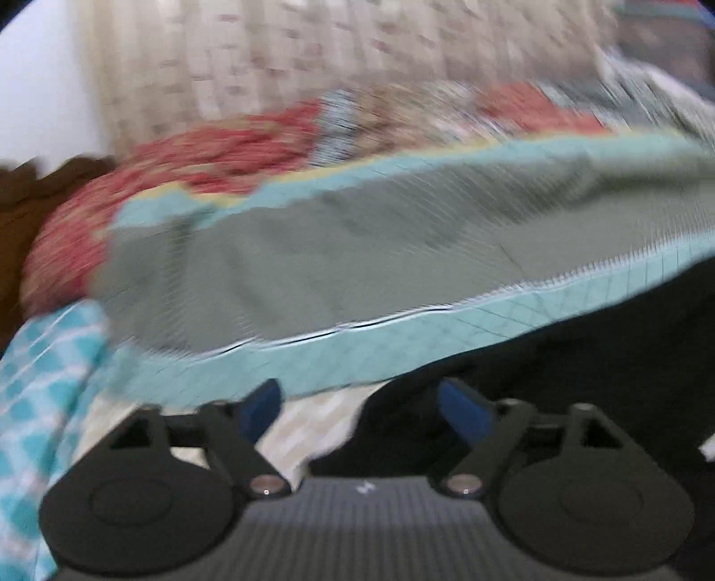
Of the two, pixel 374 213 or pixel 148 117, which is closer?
pixel 374 213

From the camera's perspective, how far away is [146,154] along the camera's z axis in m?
0.696

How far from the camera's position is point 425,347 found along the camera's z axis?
1.099 feet

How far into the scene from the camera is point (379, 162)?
0.512 metres

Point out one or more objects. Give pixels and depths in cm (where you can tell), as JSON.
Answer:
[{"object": "curtain", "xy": [312, 58], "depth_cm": 82.9}, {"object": "grey blanket", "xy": [358, 250], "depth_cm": 46.3}, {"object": "black pants", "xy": [581, 380]}]

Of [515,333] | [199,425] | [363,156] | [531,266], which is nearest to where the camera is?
[199,425]

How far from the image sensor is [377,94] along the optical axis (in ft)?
2.425

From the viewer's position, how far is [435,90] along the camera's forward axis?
72.5cm

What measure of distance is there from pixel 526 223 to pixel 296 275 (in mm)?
350

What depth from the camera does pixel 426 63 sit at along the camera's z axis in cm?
87.9

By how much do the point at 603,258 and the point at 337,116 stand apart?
0.672 m

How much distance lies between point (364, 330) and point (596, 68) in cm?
141.5

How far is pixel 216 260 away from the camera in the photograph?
0.478 m

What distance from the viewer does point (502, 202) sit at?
0.450 meters

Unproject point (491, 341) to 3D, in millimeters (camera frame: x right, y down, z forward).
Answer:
(128, 37, 321)

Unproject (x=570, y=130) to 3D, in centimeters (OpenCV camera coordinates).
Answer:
(40.9, -35.0, 50.2)

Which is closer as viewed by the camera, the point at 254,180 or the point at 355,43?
the point at 254,180

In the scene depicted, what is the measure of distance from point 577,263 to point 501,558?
0.430 metres
